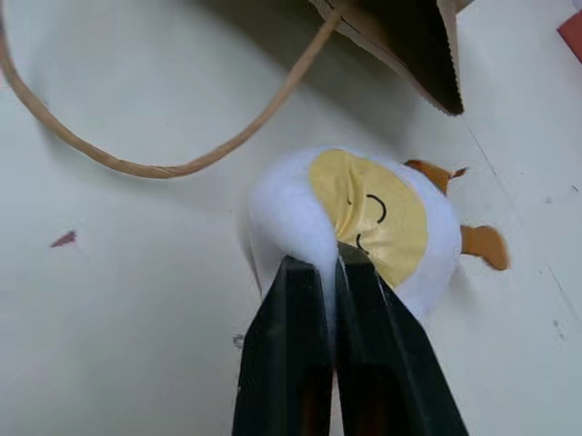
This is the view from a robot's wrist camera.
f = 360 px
distance from point (x=234, y=303) to the white egg-shaped plush at (x=363, y=223) is roughly 51mm
From the camera's viewpoint, the farther of point (x=397, y=135) and the white egg-shaped plush at (x=363, y=223) is point (x=397, y=135).
In this image, the depth of point (x=205, y=272) is roughly 119mm.
By my estimate, point (x=33, y=309) is 97mm from the camera.
Point (x=419, y=263) has a depth from the camera of 118mm.
Point (x=205, y=272) lies at a distance from point (x=419, y=263) of about 71mm.
